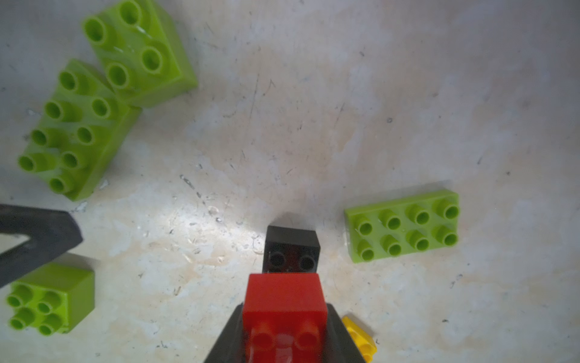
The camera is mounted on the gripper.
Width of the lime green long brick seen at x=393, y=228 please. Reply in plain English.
I'd put it at 3.2 cm.
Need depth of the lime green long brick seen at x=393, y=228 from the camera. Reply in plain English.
The camera is 11.9 cm from the lime green long brick seen at x=393, y=228.
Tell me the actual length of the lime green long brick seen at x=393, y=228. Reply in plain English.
Looks like 6.2 cm.
